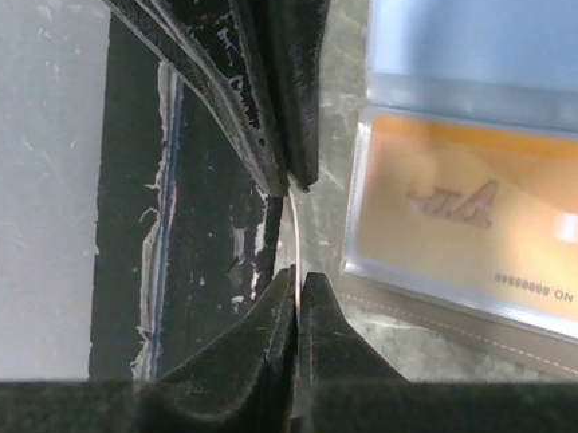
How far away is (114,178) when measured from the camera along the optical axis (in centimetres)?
31.7

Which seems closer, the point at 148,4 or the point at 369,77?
the point at 148,4

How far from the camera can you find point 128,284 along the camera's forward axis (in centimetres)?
31.8

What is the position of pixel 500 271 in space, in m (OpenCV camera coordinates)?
(0.070, 0.018, 0.187)

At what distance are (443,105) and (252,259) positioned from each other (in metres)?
0.115

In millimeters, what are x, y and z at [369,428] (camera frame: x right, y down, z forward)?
(4, 11, 31)

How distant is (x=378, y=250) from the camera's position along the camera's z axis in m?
0.214

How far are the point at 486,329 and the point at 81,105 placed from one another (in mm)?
249

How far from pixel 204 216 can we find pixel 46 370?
0.176m

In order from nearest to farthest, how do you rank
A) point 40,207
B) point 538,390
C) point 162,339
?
point 538,390, point 162,339, point 40,207

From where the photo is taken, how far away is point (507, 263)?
7.31 inches

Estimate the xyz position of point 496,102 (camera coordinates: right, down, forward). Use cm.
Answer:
(6.7, -3.7, 18.4)

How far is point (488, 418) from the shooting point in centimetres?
3.1

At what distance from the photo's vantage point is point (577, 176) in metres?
0.170

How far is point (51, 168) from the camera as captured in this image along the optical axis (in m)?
0.356

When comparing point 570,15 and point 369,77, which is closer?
point 570,15

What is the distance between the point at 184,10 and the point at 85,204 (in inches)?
10.23

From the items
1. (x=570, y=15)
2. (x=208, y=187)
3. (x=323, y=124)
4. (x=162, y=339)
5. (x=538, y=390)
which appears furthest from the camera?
(x=162, y=339)

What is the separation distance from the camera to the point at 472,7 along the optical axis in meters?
0.184

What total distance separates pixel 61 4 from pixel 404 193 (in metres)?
0.242

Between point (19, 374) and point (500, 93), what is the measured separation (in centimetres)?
35.9

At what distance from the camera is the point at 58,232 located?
356 millimetres

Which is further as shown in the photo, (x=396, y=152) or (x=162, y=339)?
(x=162, y=339)
